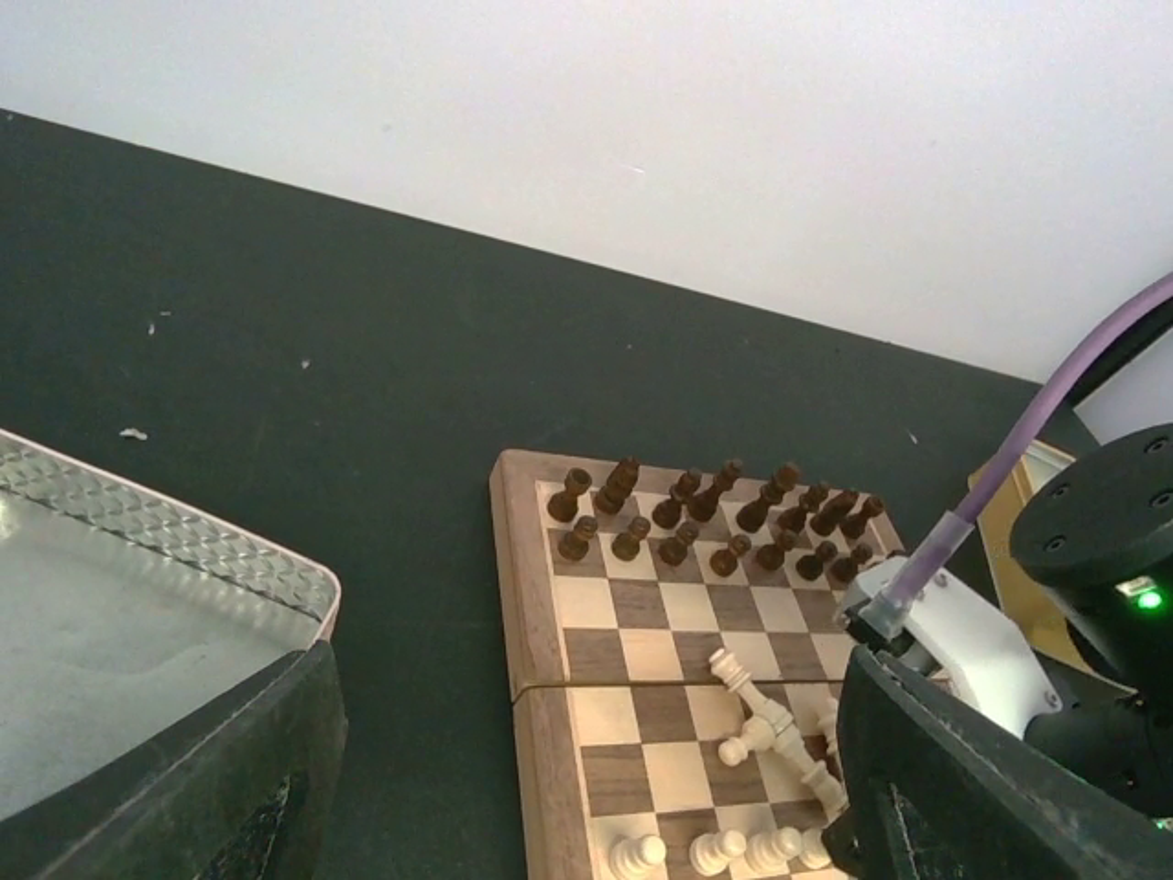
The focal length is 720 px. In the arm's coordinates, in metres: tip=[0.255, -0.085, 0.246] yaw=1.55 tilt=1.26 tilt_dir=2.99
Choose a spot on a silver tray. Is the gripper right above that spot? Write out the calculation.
Silver tray: pixel (143, 605)
Spot straight below the gripper: below the picture
Offset right in the picture ≈ -0.118 m
Offset up in the picture ≈ 0.124 m
Picture right, in the arm's axes = (cos(yaw), sin(yaw)) = (cos(1.55), sin(1.55)) = (0.021, 1.000)
Picture up, in the arm's axes = (-sin(yaw), cos(yaw)) = (-1.000, 0.021)
Move = offset right × picture right + offset up × picture up = -0.118 × (0.021, 1.000) + 0.124 × (-1.000, 0.021) = (-0.126, -0.115) m
Goal = tip + move = (0.255, -0.085) + (-0.126, -0.115) = (0.129, -0.200) m
Length of the move = √((-0.126)² + (-0.115)²) = 0.171 m
Lined up (within 0.02 m)? 0.171 ≥ 0.02, so no
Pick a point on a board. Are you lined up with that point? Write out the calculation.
Board: pixel (600, 618)
Spot straight below the gripper: below the picture
Offset right in the picture ≈ 0.088 m
Offset up in the picture ≈ 0.154 m
Picture right, in the arm's axes = (cos(yaw), sin(yaw)) = (cos(1.55), sin(1.55)) = (0.021, 1.000)
Picture up, in the arm's axes = (-sin(yaw), cos(yaw)) = (-1.000, 0.021)
Move = offset right × picture right + offset up × picture up = 0.088 × (0.021, 1.000) + 0.154 × (-1.000, 0.021) = (-0.152, 0.091) m
Goal = tip + move = (0.255, -0.085) + (-0.152, 0.091) = (0.103, 0.006) m
Length of the move = √((-0.152)² + 0.091²) = 0.177 m
Lined up (within 0.02 m)? 0.177 ≥ 0.02, so no
